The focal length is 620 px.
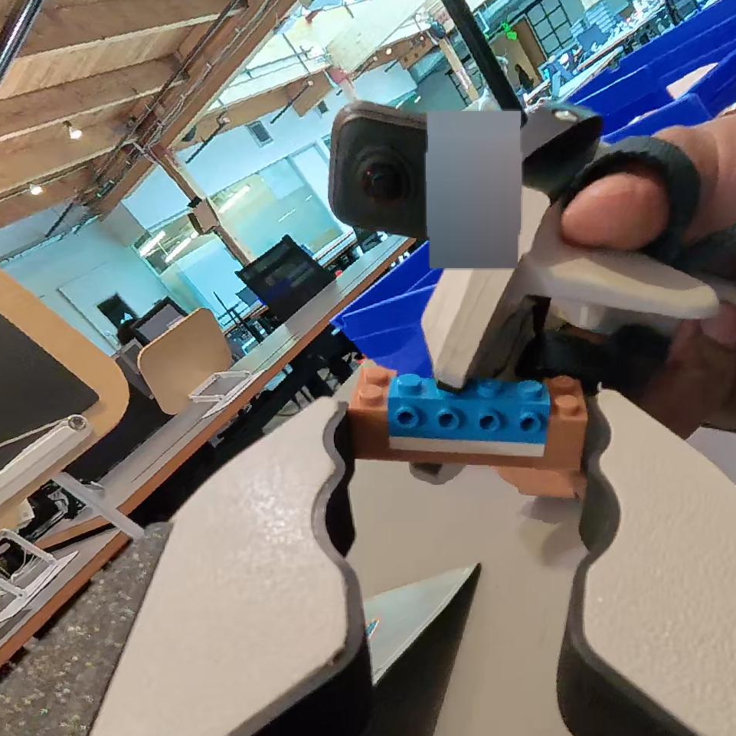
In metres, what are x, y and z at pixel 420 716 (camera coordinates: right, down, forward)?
(0.022, 0.143, 0.235)

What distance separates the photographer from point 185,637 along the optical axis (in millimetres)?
75

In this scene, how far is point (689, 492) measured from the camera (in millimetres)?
88

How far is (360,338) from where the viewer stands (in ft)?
1.891

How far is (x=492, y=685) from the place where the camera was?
0.732ft

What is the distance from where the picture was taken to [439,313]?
0.130 metres

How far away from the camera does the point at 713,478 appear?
0.091 meters

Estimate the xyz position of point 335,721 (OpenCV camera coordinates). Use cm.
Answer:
(-0.3, 4.2, 7.0)

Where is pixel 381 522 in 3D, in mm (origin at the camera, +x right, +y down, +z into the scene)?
(12, 107, 414)

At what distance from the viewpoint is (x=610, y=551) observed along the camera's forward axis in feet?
0.257

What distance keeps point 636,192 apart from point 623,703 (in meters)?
0.124

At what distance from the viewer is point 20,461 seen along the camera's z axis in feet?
1.582

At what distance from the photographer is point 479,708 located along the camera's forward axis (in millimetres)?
218
